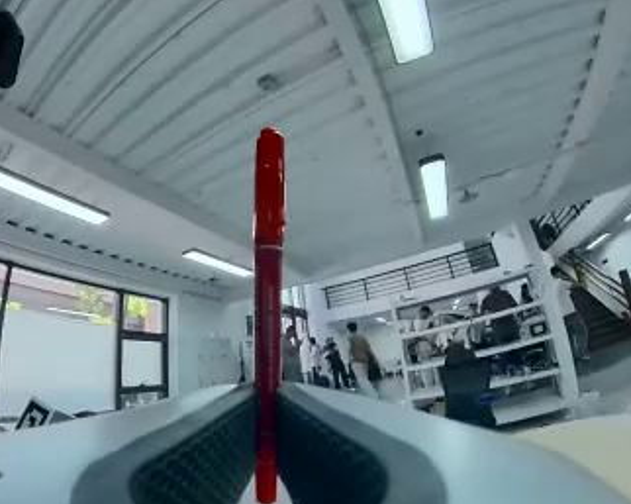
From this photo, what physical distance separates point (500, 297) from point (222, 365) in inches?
171.47

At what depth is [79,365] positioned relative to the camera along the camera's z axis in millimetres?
2998

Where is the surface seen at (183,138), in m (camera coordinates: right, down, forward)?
(-0.940, -0.827, 1.905)

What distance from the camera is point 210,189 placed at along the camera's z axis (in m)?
2.56

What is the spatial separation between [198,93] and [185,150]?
552mm

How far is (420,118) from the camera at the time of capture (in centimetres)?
219.4

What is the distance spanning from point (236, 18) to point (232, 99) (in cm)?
53.8

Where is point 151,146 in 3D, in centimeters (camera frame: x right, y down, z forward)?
(-119.5, -78.9, 189.3)

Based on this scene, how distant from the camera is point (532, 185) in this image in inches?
141.61

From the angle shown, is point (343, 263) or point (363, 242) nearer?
point (363, 242)

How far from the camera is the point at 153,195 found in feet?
7.42

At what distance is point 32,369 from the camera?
241.5 cm

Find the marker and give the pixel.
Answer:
(267,301)

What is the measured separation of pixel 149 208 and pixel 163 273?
238.6cm

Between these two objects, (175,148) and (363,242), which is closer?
(175,148)

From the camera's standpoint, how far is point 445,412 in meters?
2.58

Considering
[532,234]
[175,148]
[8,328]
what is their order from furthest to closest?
[532,234]
[8,328]
[175,148]

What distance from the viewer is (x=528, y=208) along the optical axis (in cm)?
396.7
